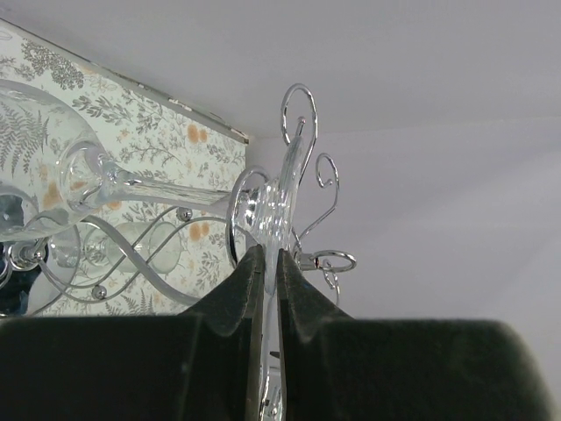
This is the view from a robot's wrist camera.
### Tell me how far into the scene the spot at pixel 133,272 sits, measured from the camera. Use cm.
54.3 cm

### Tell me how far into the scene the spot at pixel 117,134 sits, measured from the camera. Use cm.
51.7 cm

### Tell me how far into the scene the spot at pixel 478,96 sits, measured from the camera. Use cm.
66.1 cm

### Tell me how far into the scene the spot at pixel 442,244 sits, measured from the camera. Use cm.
79.6 cm

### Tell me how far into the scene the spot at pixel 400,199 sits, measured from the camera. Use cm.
84.6 cm

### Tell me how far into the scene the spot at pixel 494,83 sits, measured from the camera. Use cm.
60.1 cm

